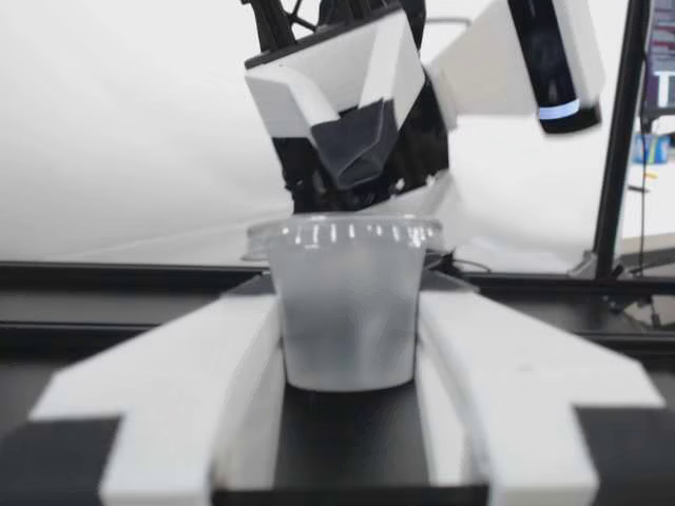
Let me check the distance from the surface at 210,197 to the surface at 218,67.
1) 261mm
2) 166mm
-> 2)
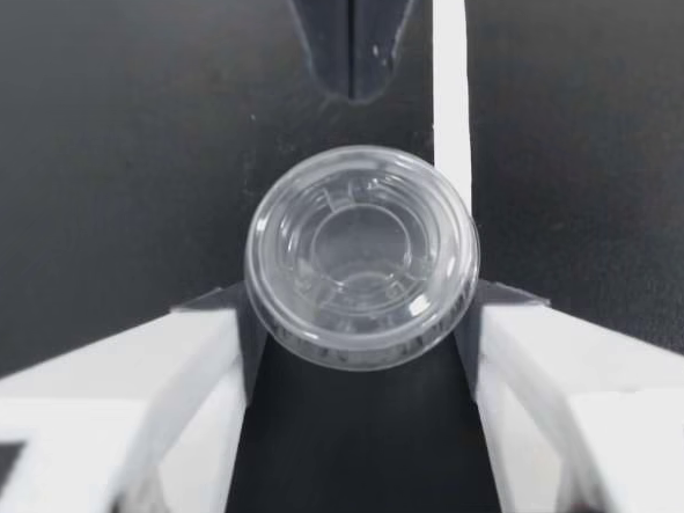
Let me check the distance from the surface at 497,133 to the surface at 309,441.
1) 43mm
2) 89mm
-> 2)
